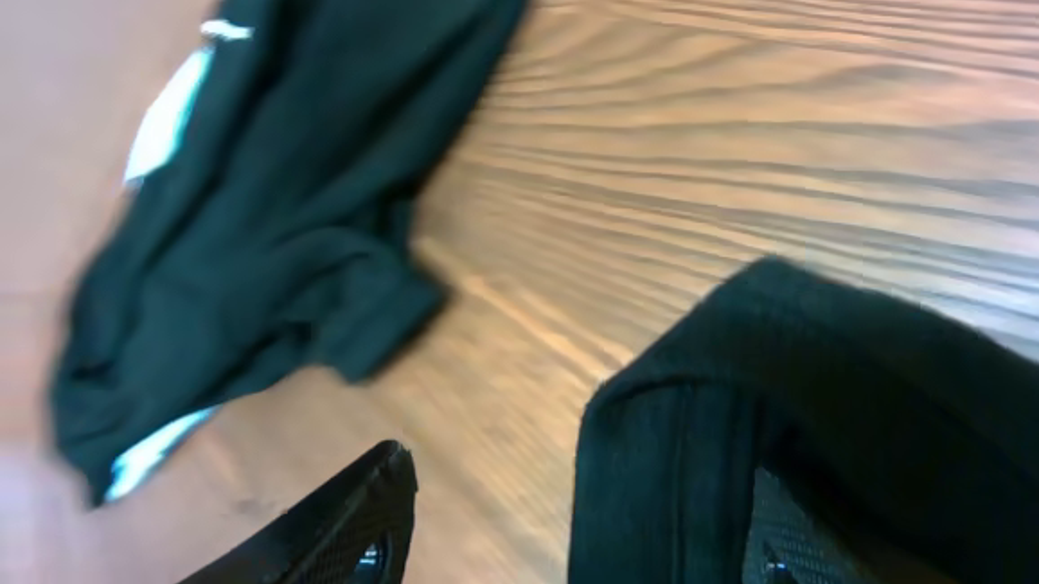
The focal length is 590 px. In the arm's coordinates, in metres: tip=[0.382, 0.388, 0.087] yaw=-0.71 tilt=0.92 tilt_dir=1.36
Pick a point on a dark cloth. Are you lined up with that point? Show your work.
Dark cloth: pixel (816, 381)
Going straight down, the gripper lands at: (740, 473)
Offset right in the image ~ 0.027 m
Offset up in the image ~ 0.024 m
Image right, in the arm's axes = (cos(yaw), sin(yaw)) = (cos(-0.71), sin(-0.71)) = (0.758, -0.652)
Image up, in the arm's axes = (-sin(yaw), cos(yaw)) = (0.652, 0.758)
Move = offset right * image right + offset up * image up = 0.027 * (0.758, -0.652) + 0.024 * (0.652, 0.758) = (0.036, 0.001) m
New position = tip + move = (0.382, 0.388) + (0.036, 0.001) = (0.418, 0.389) m
Distance to move = sqrt(0.036**2 + 0.001**2) = 0.036 m
Lined up (within 0.02 m)? 0.036 >= 0.02, so no
